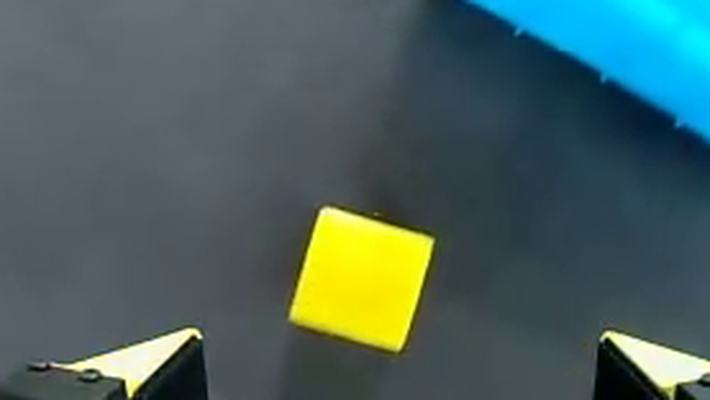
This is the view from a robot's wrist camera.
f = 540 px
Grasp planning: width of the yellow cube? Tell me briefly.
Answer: That'd be about 30 mm.
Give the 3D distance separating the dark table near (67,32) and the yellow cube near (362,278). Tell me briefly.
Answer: Roughly 138 mm.
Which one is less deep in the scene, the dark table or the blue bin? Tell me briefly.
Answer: The blue bin is in front.
